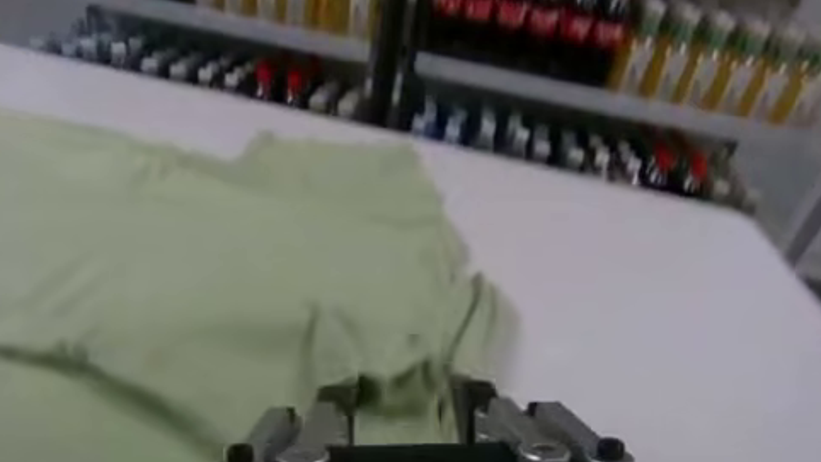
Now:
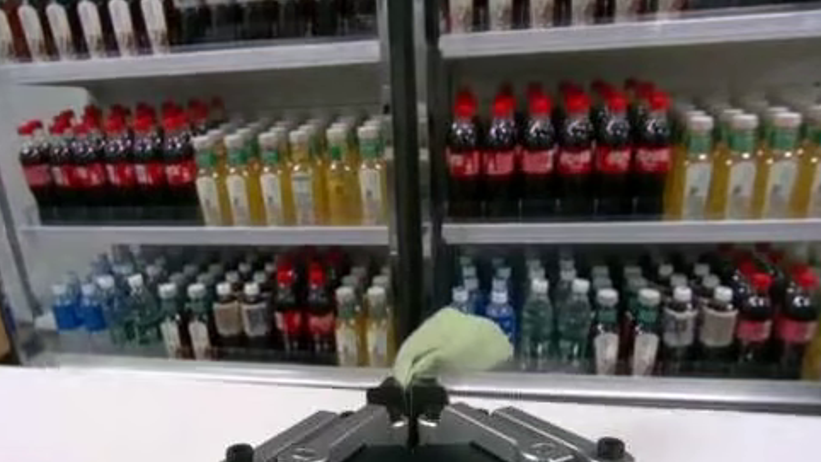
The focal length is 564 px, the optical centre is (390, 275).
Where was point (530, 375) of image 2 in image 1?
hidden
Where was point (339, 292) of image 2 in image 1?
[313, 100]
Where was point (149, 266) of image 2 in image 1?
[131, 39]
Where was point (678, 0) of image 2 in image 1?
out of view
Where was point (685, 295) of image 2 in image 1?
[604, 161]
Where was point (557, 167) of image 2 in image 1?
[527, 23]
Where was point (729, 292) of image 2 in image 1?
[639, 165]
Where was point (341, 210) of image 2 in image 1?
[329, 19]
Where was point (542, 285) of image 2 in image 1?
[490, 129]
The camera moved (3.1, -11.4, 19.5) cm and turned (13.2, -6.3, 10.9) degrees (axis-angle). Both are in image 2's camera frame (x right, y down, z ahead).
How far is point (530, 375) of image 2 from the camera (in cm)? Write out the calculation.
Same point in image 1: hidden, so can't triangulate
Estimated depth ≈ 116.8 cm
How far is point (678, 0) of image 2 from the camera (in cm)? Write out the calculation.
Same point in image 1: out of view, so can't triangulate
Estimated depth ≈ 99.2 cm
